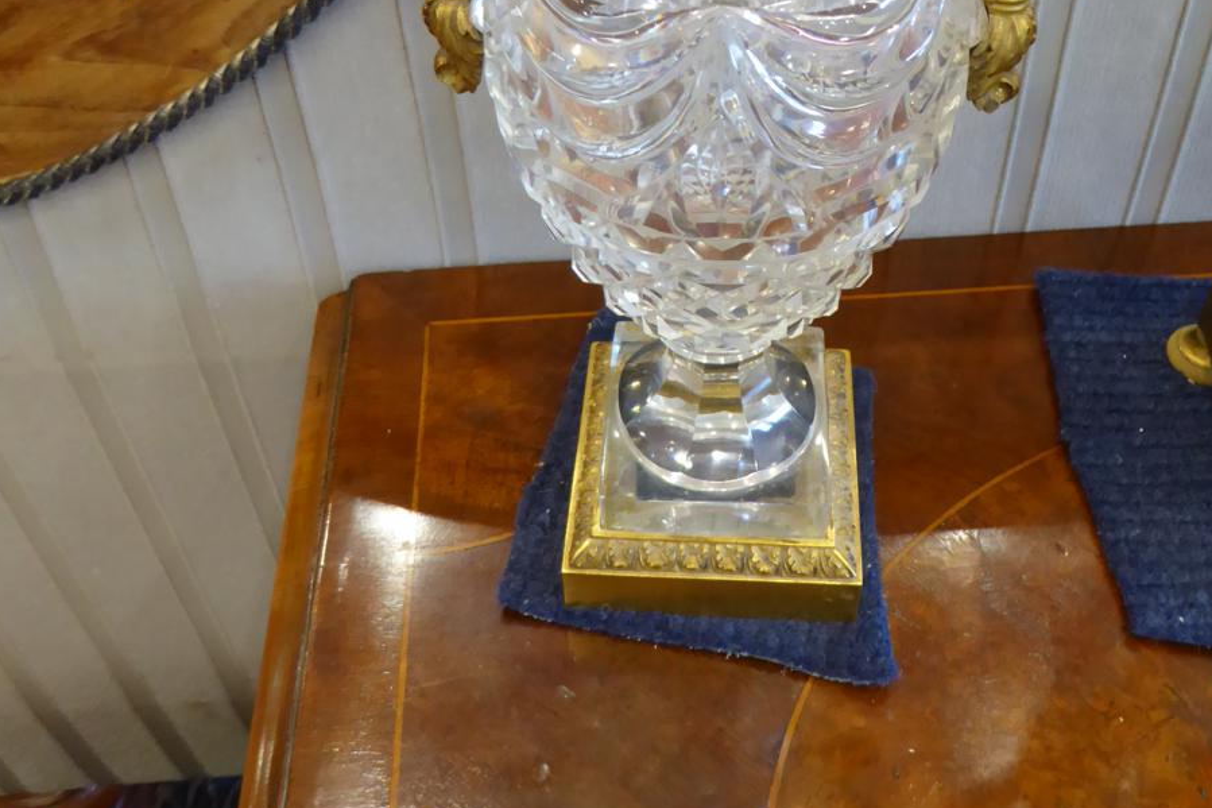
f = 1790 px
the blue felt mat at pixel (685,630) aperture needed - 4.7 inches.
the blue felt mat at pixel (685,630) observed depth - 25.7 inches.
